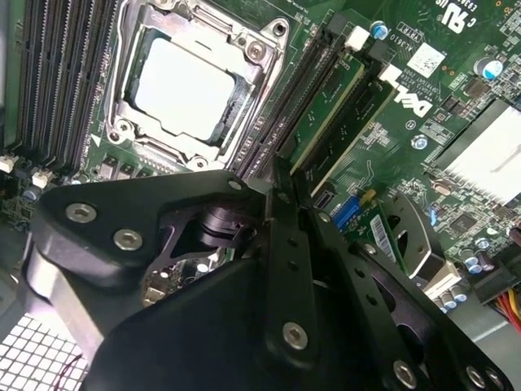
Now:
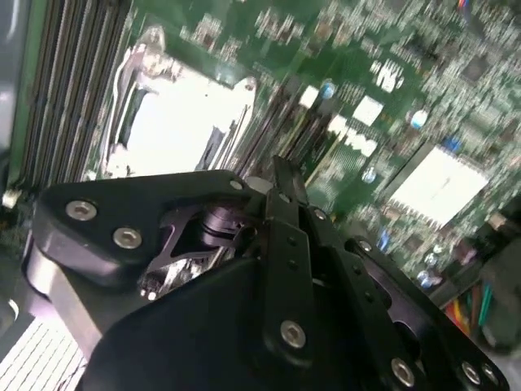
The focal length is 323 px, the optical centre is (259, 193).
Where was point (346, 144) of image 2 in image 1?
[396, 101]
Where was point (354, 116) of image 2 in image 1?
[409, 65]
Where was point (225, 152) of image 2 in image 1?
[250, 111]
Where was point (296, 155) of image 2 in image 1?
[335, 114]
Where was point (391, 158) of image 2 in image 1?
[450, 120]
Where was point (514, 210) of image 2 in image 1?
out of view
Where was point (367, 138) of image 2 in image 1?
[422, 95]
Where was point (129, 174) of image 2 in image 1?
[137, 138]
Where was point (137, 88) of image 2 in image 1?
[145, 30]
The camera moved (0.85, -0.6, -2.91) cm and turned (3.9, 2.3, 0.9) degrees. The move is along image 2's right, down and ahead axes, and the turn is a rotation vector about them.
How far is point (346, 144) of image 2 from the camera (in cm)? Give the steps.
Match in image 1: (396, 101)
Lens distortion: small
With the camera's turn undone = (396, 101) rotated by (-3.9, -2.3, -0.9) degrees = (378, 124)
Disparity in x = 378 - 346 = 32 px
Pixels from centre = 378 - 259 = 119 px
Depth = (focal length * move right - pixels from centre * move ahead) / disparity = (323 * 0.85 - 119 * (-2.91)) / 32 = (274.55 - (-346.29)) / 32 = 620.84 / 32 = 19.4 cm
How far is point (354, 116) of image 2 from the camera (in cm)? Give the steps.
Match in image 1: (409, 65)
Lens distortion: small
With the camera's turn undone = (409, 65) rotated by (-3.9, -2.3, -0.9) degrees = (388, 90)
Disparity in x = 388 - 354 = 34 px
Pixels from centre = 388 - 259 = 129 px
Depth = (focal length * move right - pixels from centre * move ahead) / disparity = (323 * 0.85 - 129 * (-2.91)) / 34 = (274.55 - (-375.39)) / 34 = 649.94 / 34 = 19.1 cm
